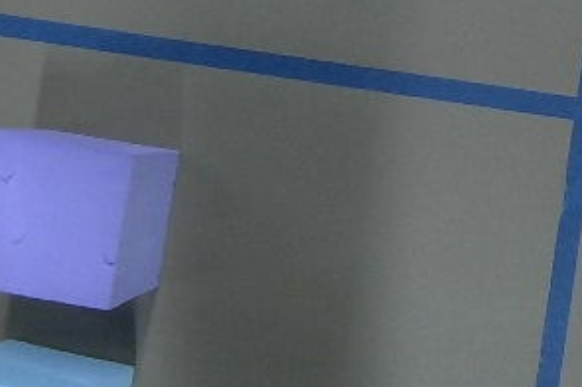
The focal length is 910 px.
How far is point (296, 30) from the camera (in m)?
0.402
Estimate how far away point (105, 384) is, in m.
0.371
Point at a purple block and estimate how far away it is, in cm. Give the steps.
Position in the image: (66, 224)
Edge pixels: (53, 299), (80, 135)
Span in the image = √((80 - 53)² + (299 - 135)²) = 166 px
Real span ≈ 6.2 cm
Distance from the camera = focal length · real span / span in the image = 910 · 6.2 / 166 = 34.0 cm
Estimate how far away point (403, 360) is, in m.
0.394
